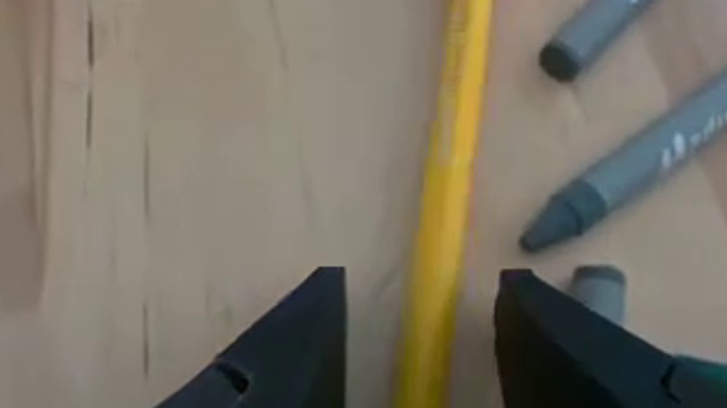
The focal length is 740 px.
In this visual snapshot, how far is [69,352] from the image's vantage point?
0.347ft

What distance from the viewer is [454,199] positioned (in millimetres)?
116

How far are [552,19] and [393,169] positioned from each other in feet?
0.149

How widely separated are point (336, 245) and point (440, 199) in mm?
18

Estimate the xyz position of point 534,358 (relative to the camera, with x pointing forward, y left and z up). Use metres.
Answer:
(0.089, -0.020, -0.018)

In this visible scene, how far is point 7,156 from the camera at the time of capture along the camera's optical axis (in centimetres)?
11.6

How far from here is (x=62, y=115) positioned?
4.71 inches

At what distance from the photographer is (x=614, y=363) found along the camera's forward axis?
0.077 meters

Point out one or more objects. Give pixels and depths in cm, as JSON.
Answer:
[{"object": "long yellow pencil", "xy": [436, 190], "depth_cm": 11.7}]

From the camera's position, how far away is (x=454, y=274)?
11.3 cm

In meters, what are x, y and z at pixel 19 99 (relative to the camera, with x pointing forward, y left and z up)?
(0.120, 0.056, 0.017)

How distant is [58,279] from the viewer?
11.0 cm

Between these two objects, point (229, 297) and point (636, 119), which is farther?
point (636, 119)

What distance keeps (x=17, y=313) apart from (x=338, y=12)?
0.240ft

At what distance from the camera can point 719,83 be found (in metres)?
0.132

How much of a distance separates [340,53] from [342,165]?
0.022 meters
